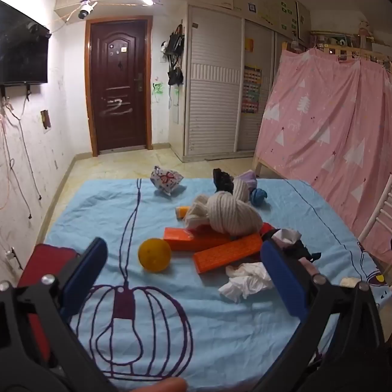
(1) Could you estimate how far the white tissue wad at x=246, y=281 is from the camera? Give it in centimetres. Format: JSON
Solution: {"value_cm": 18.7}
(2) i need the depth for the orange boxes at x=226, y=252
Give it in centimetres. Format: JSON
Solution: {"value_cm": 21.8}
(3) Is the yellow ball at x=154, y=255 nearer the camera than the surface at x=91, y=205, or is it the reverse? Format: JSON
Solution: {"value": "yellow ball at x=154, y=255"}
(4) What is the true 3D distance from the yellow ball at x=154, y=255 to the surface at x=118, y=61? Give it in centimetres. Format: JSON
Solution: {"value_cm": 265.1}
